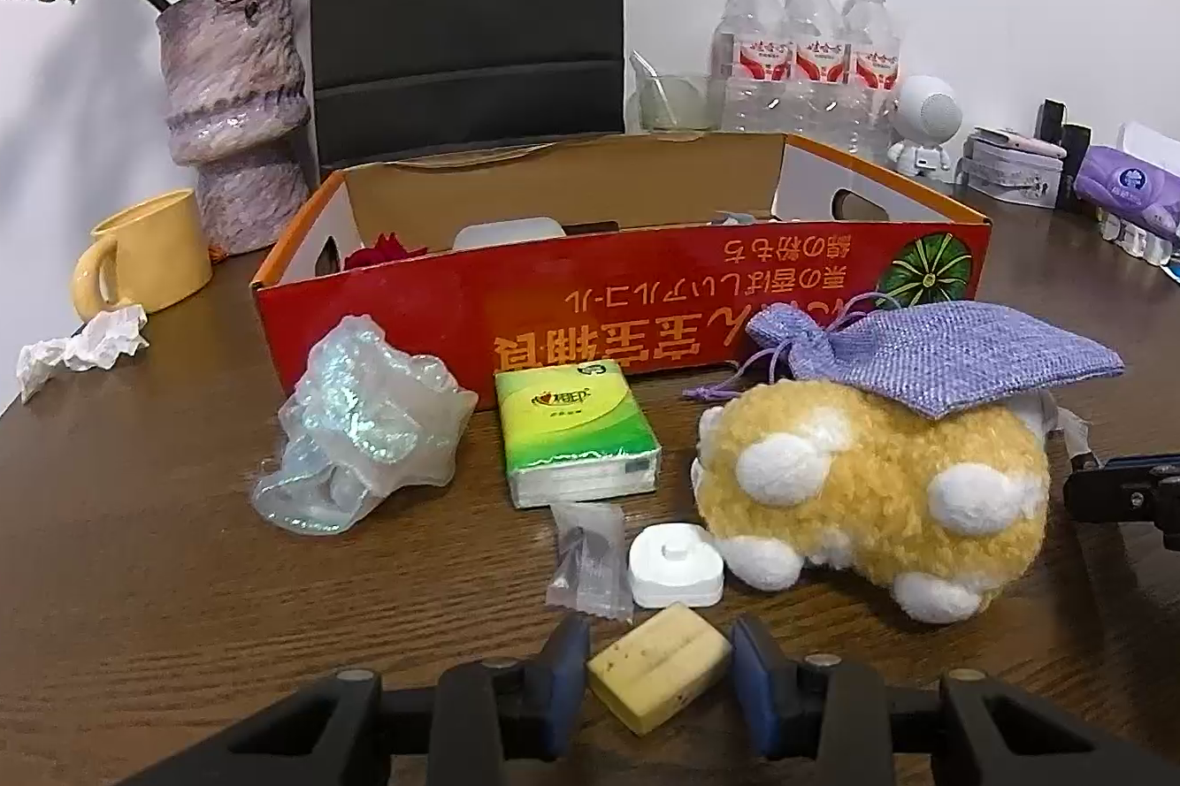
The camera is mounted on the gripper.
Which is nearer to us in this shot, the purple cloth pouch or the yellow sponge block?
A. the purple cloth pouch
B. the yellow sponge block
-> B. the yellow sponge block
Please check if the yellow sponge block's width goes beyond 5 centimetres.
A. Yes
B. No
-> B. No
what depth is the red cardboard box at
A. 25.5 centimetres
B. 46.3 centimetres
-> A. 25.5 centimetres
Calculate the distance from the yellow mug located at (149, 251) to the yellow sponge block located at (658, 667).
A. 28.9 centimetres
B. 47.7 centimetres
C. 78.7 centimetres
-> B. 47.7 centimetres
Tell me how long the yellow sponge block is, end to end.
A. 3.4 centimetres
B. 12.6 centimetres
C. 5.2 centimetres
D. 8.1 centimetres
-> A. 3.4 centimetres
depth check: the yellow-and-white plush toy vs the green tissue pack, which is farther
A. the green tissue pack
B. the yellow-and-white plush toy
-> A. the green tissue pack
